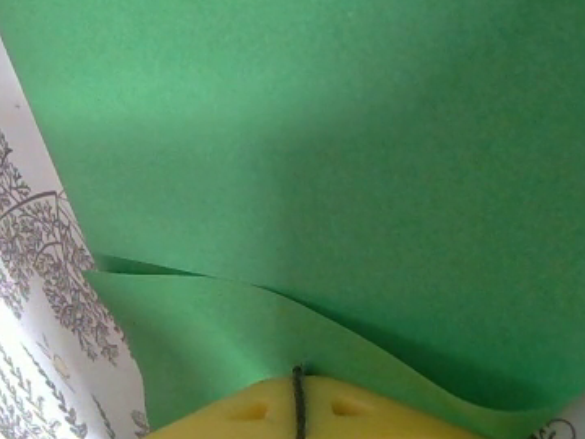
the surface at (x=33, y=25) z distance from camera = 10.9cm.
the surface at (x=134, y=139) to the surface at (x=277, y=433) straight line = 5.2cm.
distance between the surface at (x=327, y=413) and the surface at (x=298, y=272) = 1.8cm.
